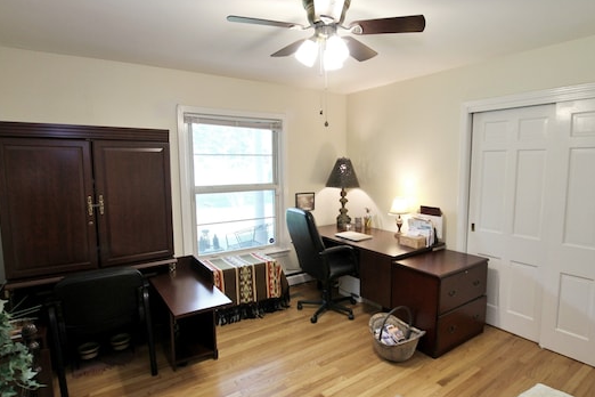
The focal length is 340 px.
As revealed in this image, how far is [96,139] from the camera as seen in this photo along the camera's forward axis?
252 cm

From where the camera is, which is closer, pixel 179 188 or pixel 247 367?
pixel 247 367

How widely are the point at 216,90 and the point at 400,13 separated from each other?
2.06 metres

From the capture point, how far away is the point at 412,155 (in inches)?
137

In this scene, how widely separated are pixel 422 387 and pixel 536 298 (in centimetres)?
126

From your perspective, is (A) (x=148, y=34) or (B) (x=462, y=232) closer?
(A) (x=148, y=34)

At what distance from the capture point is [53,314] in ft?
7.16

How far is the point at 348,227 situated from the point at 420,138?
1.30 meters

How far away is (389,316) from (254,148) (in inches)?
87.7

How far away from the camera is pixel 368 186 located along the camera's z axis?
13.3ft

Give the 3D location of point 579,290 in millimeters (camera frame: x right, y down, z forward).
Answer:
(2080, 675, 2361)

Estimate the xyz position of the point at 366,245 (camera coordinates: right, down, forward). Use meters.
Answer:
(0.66, 0.45, 3.19)

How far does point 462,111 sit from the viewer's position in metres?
2.98

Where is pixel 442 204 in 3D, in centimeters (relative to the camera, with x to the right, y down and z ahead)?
(141, 6, 320)

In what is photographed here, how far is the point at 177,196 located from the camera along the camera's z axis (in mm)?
3342

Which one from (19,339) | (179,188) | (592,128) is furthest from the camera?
(179,188)

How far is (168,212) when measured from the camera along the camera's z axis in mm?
2793

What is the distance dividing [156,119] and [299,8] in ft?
6.03

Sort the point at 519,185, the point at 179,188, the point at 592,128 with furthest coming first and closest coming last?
the point at 179,188 → the point at 519,185 → the point at 592,128

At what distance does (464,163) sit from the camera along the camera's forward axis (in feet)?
9.86

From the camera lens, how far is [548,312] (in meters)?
2.53

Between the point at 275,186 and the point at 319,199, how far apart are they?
605 millimetres

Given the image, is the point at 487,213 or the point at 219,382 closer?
the point at 219,382
